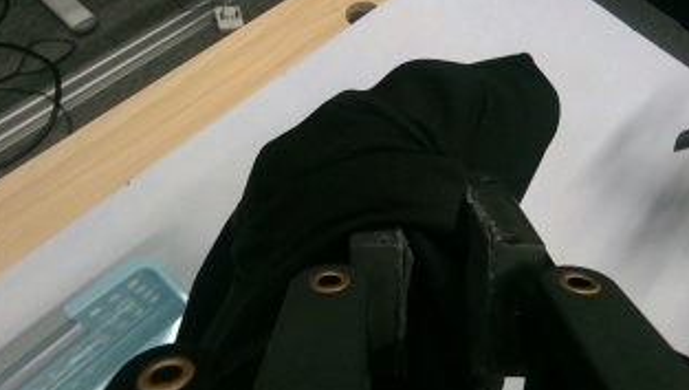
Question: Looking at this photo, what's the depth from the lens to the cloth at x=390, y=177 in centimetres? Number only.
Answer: 9.5

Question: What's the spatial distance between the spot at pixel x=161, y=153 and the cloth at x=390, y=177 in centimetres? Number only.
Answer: 46.8

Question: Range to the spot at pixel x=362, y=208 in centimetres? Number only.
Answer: 9.4

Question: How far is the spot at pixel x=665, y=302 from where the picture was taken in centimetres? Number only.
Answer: 46.0

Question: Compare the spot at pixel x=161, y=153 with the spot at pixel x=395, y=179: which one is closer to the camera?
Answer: spot at pixel x=395, y=179

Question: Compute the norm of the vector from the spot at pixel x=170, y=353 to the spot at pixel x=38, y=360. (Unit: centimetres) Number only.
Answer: 36.2

